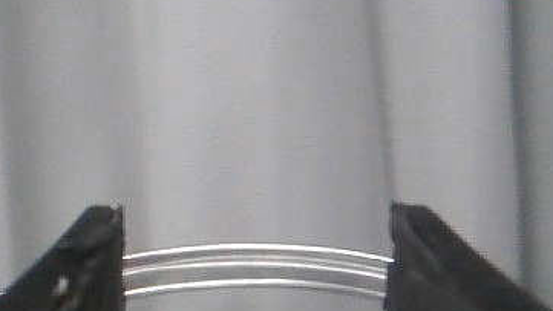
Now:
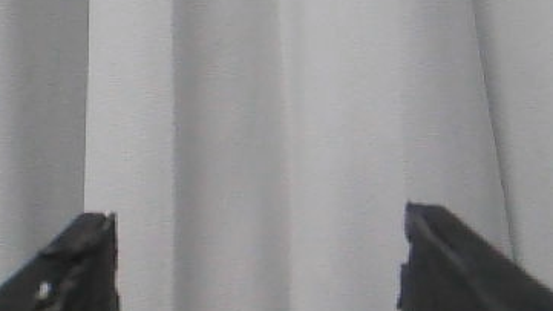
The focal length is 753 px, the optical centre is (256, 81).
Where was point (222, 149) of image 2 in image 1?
[64, 95]
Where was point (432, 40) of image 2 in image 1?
out of view
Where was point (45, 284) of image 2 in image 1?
on the gripper
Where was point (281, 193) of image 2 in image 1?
[136, 143]
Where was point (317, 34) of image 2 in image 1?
out of view
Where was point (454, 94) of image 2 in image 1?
[336, 32]
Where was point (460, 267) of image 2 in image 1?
on the gripper
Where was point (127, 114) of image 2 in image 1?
out of view
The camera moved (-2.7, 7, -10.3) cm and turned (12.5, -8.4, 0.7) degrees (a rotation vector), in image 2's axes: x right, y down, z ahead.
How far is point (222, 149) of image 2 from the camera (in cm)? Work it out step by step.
Match in image 1: (64, 95)
Lens distortion: small
With the camera's turn undone = (64, 95) rotated by (-12.5, 8.4, -0.7) degrees = (176, 262)
Parallax in y = 262 - 149 = 113 px
Pixels from centre = 262 - 81 = 181 px
Depth = (focal length × move down - pixels from centre × move ahead) / parallax = (753 × 7 - 181 × (-10.3)) / 113 = (5271 - (-1864.3)) / 113 = 7135.3 / 113 = 63.1 cm
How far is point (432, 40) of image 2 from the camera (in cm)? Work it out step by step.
Match in image 1: out of view, so can't triangulate
Depth ≈ 61.7 cm
